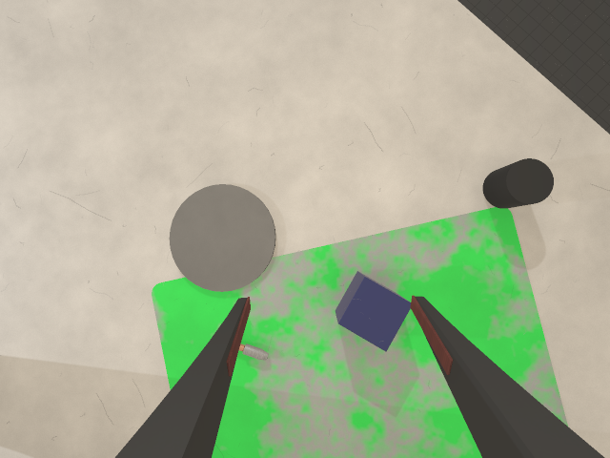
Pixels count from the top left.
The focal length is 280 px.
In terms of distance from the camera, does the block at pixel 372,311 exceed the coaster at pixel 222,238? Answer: No
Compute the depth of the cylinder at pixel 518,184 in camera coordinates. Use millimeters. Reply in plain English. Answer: Relative to the camera, the cylinder at pixel 518,184 sits at a depth of 222 mm.
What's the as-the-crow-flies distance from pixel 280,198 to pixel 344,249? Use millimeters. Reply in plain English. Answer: The actual distance between pixel 280,198 and pixel 344,249 is close to 75 mm.
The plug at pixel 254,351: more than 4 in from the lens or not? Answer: Yes
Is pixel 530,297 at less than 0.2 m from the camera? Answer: No
